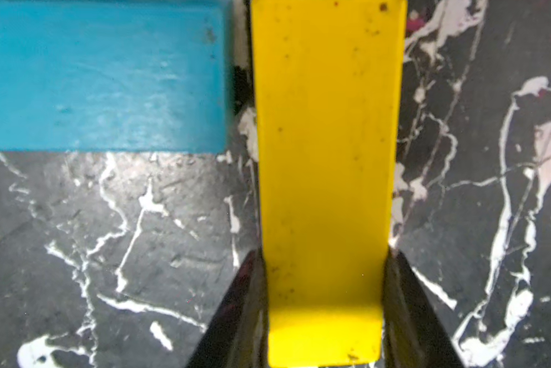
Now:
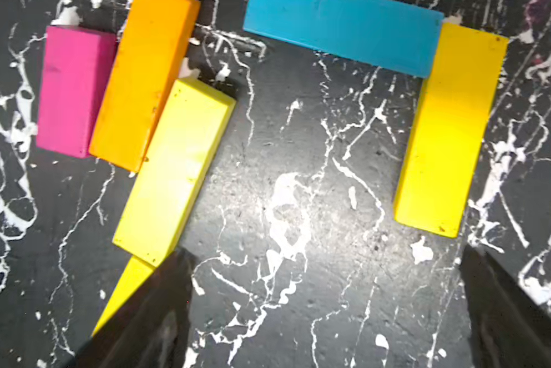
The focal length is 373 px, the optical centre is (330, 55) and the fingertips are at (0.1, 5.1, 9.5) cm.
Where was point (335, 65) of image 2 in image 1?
[20, 153]
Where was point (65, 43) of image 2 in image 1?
out of view
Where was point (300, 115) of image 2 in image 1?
[0, 251]
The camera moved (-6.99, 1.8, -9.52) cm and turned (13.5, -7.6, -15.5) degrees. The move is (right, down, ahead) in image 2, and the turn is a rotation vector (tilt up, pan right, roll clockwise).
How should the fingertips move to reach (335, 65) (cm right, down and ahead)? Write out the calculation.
Match in image 1: (20, 153)
Lens distortion: small
With the camera's turn undone = (20, 153) rotated by (-13.5, 7.6, 15.5) degrees = (55, 158)
Disparity in x = 55 - 335 = -280 px
Pixels from centre = 55 - 330 = -275 px
Depth = (focal length × move right - pixels from centre × move ahead) / disparity = (373 × (-6.99) - (-275) × (-9.52)) / (-280) = (-2607.27 - 2618) / (-280) = -5225.27 / (-280) = 18.7 cm
Right of the camera = (x - centre x) × depth / focal length = (335 - 330) × 18.7 / 373 = 0.3 cm
Down from the camera = (y - centre y) × depth / focal length = (65 - 55) × 18.7 / 373 = 0.5 cm
Offset = (right, down, depth) - fingertips = (0.3, 0.5, 18.7) - (0.1, 5.1, 9.5) = (0.2, -4.6, 9.2) cm
Between the fingers? no
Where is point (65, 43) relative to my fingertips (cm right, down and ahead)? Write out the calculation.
Match in image 1: out of view, so can't triangulate
Depth ≈ 18.7 cm
Right of the camera = (x - centre x) × depth / focal length = (65 - 330) × 18.7 / 373 = -13.3 cm
Down from the camera = (y - centre y) × depth / focal length = (43 - 55) × 18.7 / 373 = -0.6 cm
Offset = (right, down, depth) - fingertips = (-13.3, -0.6, 18.7) - (0.1, 5.1, 9.5) = (-13.4, -5.7, 9.2) cm
Between the fingers? no
